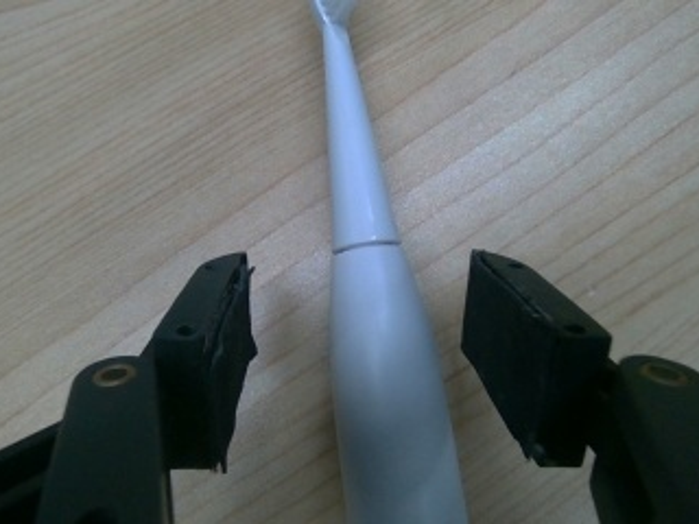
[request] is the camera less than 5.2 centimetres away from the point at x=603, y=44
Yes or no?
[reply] No.
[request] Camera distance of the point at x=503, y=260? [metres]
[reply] 0.088 metres.
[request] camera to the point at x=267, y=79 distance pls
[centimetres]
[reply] 13.1 centimetres.
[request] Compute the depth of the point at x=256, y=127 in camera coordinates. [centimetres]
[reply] 12.9 centimetres.
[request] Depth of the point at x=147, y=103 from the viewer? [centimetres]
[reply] 13.2 centimetres.
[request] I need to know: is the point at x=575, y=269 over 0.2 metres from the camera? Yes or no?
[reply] No.
